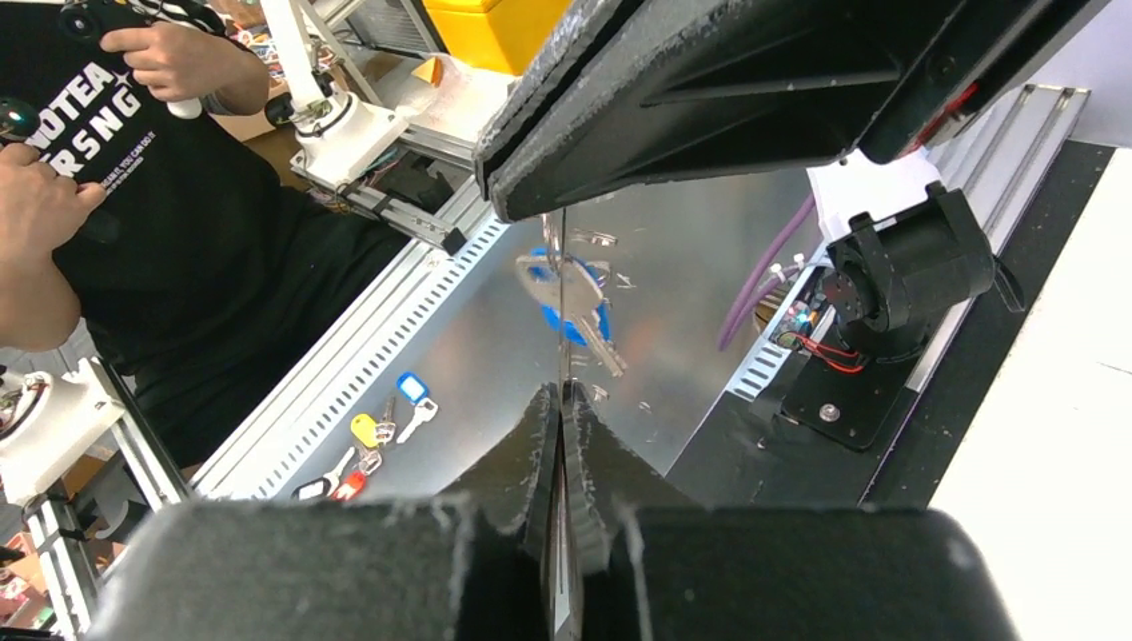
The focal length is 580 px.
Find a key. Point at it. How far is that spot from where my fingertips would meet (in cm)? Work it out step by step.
Where the fingertips would meet: pixel (561, 394), depth ≈ 14.9 cm
Key: pixel (426, 410), depth ≈ 59.2 cm
Forward = object depth - fingertip depth = 59.2 - 14.9 = 44.3 cm
Right of the fingertips ≈ -14.3 cm
Down from the fingertips ≈ 7.0 cm
Distance = √(forward² + right² + down²) = √(44.3² + (-14.3)² + 7.0²) = 47.1 cm
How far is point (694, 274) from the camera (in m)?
0.564
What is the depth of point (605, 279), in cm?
60.2
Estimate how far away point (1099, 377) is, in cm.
39.6
